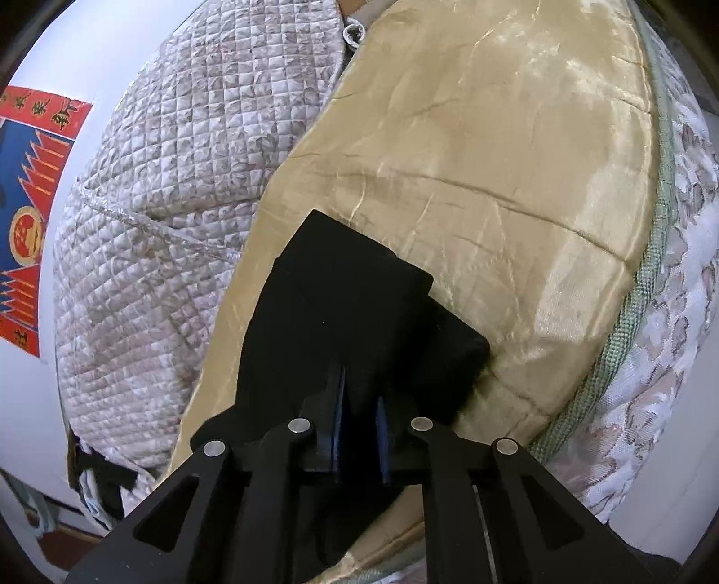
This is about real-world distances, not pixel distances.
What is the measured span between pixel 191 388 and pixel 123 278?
30.1cm

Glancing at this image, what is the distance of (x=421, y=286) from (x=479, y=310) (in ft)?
0.084

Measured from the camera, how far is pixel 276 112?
434 mm

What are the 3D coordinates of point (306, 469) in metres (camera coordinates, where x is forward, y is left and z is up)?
(0.063, 0.014, -0.045)

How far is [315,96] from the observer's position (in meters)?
0.450

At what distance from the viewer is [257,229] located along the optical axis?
39.2 centimetres

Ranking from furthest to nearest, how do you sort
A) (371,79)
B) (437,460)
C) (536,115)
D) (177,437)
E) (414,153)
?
(177,437)
(371,79)
(414,153)
(536,115)
(437,460)

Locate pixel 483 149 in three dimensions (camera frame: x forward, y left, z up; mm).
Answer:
(116, -65, 78)

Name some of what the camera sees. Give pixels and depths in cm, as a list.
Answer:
- bedspread (494, 157): 11.0 cm
- pants (342, 292): 14.9 cm

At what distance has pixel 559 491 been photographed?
0.043 m

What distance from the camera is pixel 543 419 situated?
0.235ft

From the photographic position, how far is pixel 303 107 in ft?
1.481

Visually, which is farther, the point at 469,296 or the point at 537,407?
the point at 469,296

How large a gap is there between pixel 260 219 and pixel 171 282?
0.843ft

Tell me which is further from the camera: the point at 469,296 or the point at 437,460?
the point at 469,296

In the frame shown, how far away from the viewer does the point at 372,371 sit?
10.4 cm

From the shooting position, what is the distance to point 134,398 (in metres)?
0.517

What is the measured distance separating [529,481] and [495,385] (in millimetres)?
43
